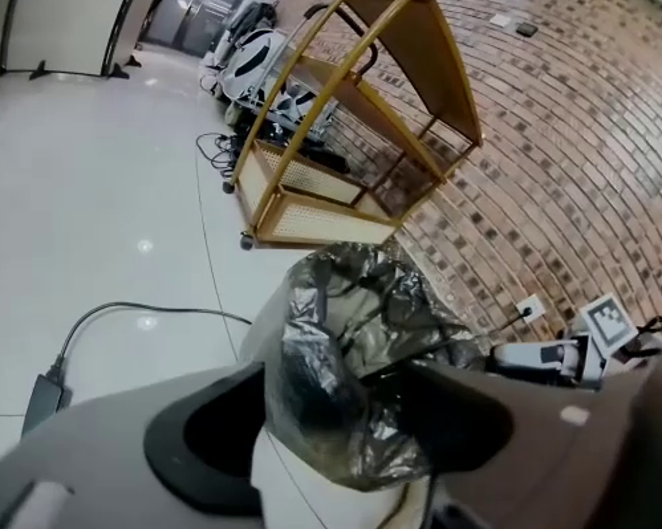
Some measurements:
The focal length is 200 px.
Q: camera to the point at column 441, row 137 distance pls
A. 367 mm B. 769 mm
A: B. 769 mm
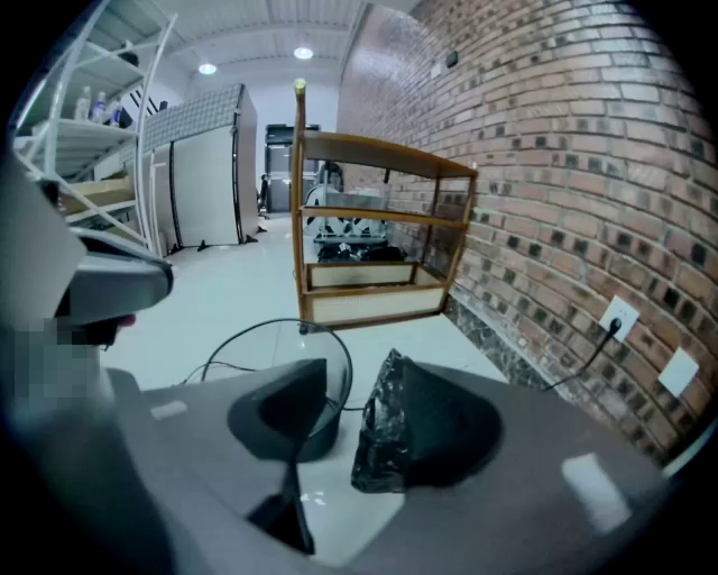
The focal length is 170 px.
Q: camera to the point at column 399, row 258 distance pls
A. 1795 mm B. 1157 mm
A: B. 1157 mm
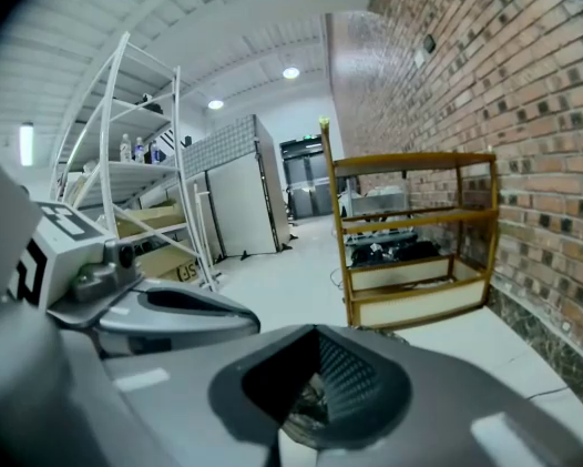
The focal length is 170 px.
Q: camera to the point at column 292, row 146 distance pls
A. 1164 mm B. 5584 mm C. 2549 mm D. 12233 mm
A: B. 5584 mm
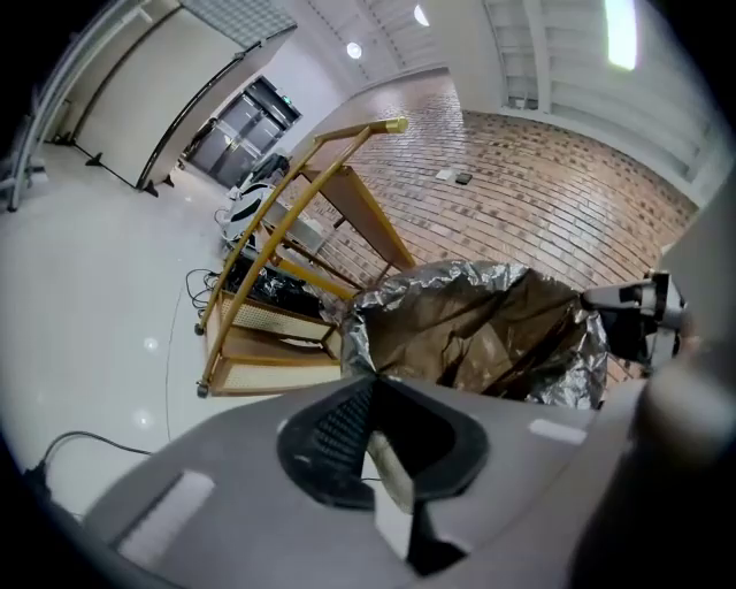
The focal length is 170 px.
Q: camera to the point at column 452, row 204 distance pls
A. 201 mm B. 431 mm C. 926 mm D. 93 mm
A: C. 926 mm
